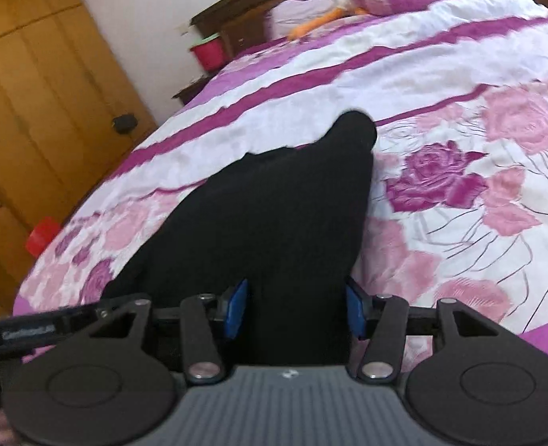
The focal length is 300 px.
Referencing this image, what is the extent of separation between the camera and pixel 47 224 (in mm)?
1526

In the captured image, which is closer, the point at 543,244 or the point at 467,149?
the point at 543,244

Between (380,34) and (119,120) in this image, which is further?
(119,120)

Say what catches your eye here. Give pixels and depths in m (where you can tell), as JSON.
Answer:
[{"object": "wooden wardrobe", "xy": [44, 99]}, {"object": "red bin", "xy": [209, 51], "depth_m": 1.868}]

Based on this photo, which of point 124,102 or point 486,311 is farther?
point 124,102

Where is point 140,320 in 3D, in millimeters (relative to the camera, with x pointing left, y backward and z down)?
(39, -77, 29)

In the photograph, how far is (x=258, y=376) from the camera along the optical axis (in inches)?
2.24

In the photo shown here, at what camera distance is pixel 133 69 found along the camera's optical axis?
2.321 meters

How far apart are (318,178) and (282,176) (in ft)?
0.092

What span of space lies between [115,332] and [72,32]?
2984 millimetres

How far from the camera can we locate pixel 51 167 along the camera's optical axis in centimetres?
169.2

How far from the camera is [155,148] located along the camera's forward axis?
2.810 feet

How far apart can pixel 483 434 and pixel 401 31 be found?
0.746m

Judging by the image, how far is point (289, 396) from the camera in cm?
5.0

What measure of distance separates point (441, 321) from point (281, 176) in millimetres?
151

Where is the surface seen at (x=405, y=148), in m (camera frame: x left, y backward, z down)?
(-0.129, -0.264, -0.073)

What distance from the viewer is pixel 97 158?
6.775 feet

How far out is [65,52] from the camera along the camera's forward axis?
1727 millimetres
